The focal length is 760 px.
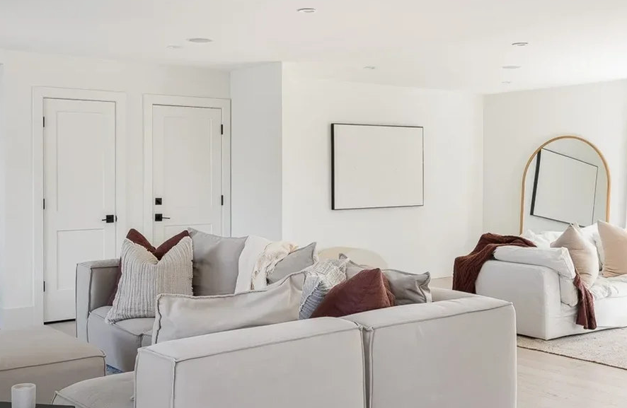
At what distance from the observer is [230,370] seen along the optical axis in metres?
2.49

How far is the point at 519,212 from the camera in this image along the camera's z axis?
921cm

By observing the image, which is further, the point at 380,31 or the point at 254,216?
the point at 254,216

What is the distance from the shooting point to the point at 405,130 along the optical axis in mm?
8655

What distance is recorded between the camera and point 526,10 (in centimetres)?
484

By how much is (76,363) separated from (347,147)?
477cm

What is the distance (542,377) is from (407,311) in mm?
2042

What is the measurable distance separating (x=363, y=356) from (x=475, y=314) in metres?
0.67

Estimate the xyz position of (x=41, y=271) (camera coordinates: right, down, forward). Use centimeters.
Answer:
(-235, 59, 640)

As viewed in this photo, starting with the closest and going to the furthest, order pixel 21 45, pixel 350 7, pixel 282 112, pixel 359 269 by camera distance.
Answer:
pixel 359 269 → pixel 350 7 → pixel 21 45 → pixel 282 112

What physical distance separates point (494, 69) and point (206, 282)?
3959mm

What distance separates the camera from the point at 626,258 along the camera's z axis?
6.86 meters

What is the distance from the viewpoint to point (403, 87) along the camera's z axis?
8664 mm

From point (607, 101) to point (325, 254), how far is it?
3549mm

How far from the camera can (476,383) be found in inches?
133

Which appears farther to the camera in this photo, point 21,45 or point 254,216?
point 254,216

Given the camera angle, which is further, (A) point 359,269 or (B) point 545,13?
(B) point 545,13

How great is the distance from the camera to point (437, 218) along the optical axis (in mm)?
9164

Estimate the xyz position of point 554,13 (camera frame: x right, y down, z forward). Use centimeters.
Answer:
(152, -121, 496)

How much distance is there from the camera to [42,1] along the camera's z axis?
444cm

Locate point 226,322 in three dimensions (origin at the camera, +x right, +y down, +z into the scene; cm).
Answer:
(-32, 44, 278)

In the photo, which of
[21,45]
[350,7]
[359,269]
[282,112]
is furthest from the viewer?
[282,112]

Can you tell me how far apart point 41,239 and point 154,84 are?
180cm
